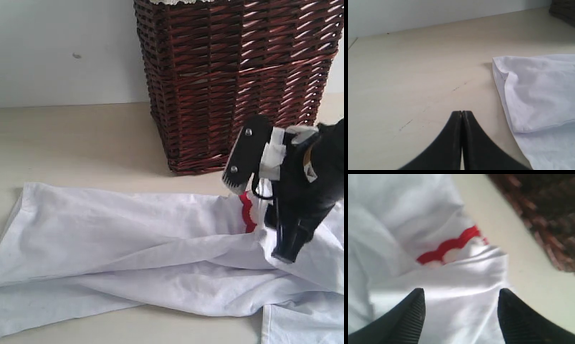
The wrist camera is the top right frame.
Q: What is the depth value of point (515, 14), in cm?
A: 61.3 centimeters
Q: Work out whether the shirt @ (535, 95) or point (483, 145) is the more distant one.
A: the shirt @ (535, 95)
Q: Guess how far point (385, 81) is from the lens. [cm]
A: 42.4 centimeters
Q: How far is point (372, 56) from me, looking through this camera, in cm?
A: 52.6 centimeters
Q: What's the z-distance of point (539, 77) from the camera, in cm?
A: 35.7 centimeters
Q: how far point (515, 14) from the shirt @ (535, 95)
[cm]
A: 38.8 centimeters
